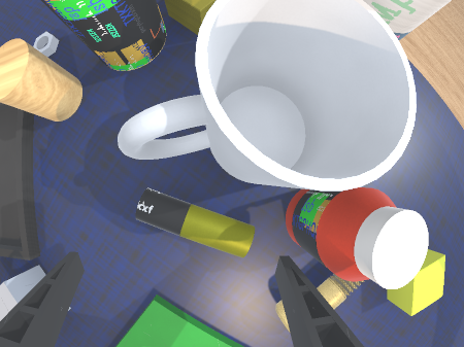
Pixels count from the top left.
In the gripper's own coordinates, how far up or down is the bottle from its approach axis?
1. up: 31 mm 2. down: 31 mm

1.

Would moving the gripper 20 mm in its pointing direction leave it still before the cylinder at (32,81)?
1. Yes 2. No

1.

Teleop check — nudging the hand 70 mm forward, would it still be short of the battery?
1. No 2. Yes

1.

Camera view: the block at (421,285) left or right of the gripper?
1. left 2. right

2.

Along the direction of approach, how far does the mug lie ahead of the tips?
1. 32 mm 2. 77 mm 3. 50 mm 4. 21 mm

2.

Along the viewing direction, how far away is the bottle?
1. 81 mm 2. 136 mm 3. 383 mm 4. 228 mm

1.

Lining up with the tile at (176,345) — what's the left/right and up/down move for the gripper?
1. left: 5 mm, then down: 90 mm 2. left: 5 mm, then up: 90 mm

1.

What lateral correction lines the TCP up with the bottle?
1. right: 70 mm 2. left: 70 mm

1.

